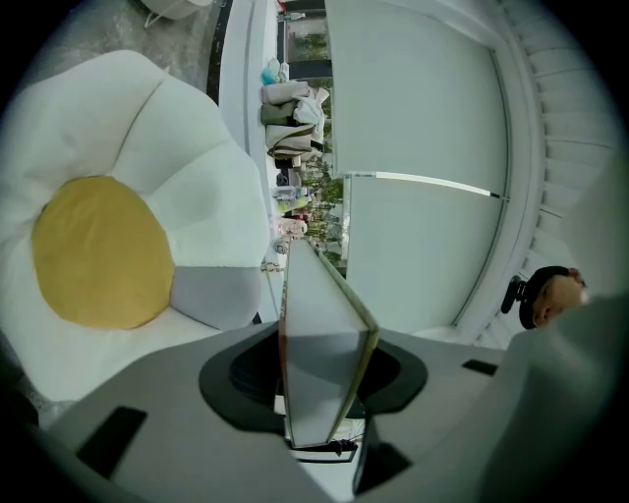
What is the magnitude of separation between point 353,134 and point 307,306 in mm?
973

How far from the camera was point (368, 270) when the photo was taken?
111.3 centimetres

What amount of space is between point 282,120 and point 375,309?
62.14 inches

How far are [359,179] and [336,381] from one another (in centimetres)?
95.4

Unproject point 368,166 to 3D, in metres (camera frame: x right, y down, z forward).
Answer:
(0.323, -0.510, 0.794)

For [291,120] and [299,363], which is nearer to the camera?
[299,363]

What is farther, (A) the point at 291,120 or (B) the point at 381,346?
(A) the point at 291,120

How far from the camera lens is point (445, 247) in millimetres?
995

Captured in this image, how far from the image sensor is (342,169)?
0.806 meters

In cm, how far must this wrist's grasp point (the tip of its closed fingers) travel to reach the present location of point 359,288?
116.6

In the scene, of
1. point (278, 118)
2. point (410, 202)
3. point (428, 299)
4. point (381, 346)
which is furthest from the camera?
point (428, 299)

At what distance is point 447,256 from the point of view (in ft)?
3.374

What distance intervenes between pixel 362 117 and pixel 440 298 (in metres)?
1.700

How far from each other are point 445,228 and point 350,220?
793 millimetres

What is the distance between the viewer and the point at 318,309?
0.290 feet

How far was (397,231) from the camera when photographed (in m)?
0.968

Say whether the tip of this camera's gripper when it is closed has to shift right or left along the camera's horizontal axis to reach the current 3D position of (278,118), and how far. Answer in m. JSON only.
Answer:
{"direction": "left", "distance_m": 0.183}

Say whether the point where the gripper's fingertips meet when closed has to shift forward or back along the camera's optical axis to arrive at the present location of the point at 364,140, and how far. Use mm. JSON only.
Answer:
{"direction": "forward", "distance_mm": 618}

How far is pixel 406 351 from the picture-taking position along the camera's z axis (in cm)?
5.8

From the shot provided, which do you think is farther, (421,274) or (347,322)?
(421,274)

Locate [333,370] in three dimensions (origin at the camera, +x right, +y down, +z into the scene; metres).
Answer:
(0.011, 0.071, 0.074)

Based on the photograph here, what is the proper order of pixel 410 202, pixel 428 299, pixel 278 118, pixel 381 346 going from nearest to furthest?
pixel 381 346, pixel 278 118, pixel 410 202, pixel 428 299

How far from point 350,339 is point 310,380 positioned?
42mm

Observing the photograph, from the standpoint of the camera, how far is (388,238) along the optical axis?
39.10 inches

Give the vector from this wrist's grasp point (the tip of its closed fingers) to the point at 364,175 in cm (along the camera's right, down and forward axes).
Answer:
(29.5, -51.6, 71.3)

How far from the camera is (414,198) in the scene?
0.862 m

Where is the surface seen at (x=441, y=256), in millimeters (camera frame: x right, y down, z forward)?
(1079, 50, 1032)
